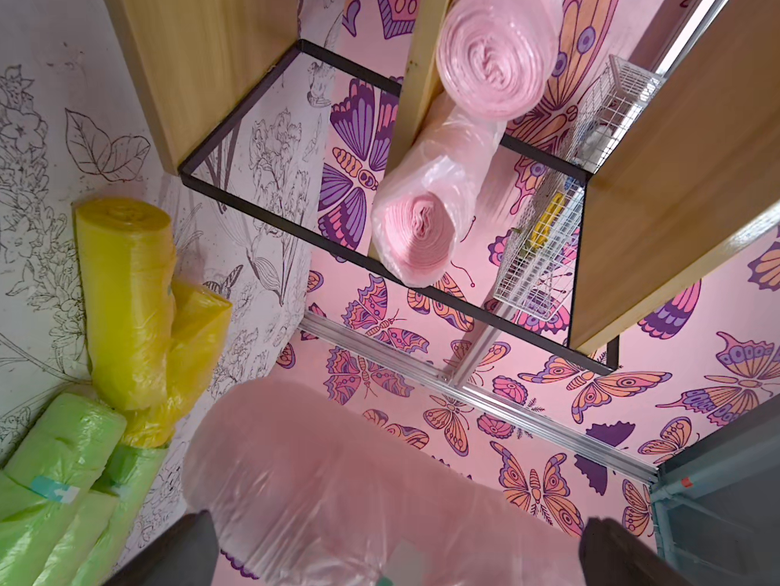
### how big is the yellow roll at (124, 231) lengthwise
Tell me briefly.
The object referred to as the yellow roll at (124, 231) is roughly 14.5 centimetres long.

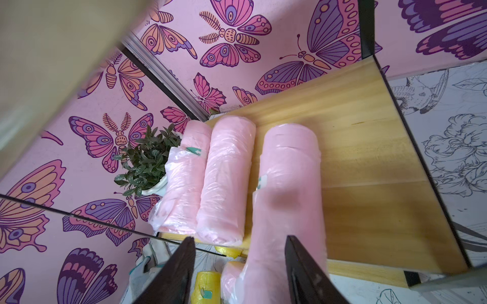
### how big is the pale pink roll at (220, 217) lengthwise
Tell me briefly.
The object referred to as the pale pink roll at (220, 217) is roughly 13.3 centimetres long.

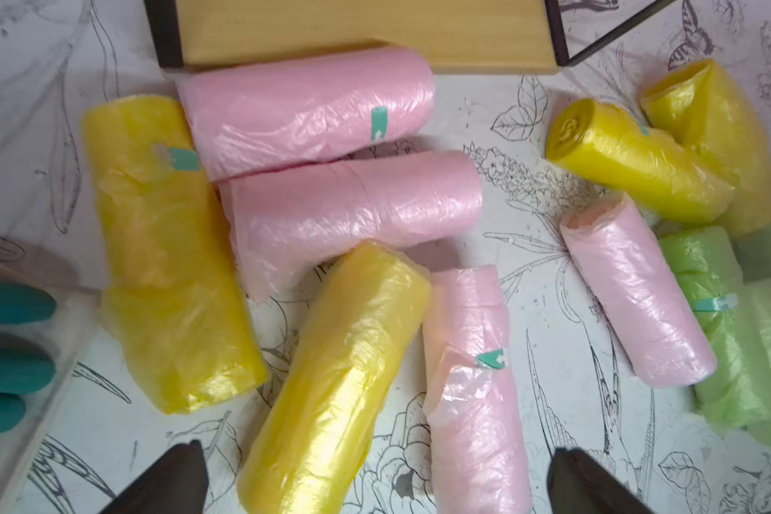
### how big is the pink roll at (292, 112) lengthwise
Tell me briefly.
The object referred to as the pink roll at (292, 112) is roughly 13.7 centimetres long.

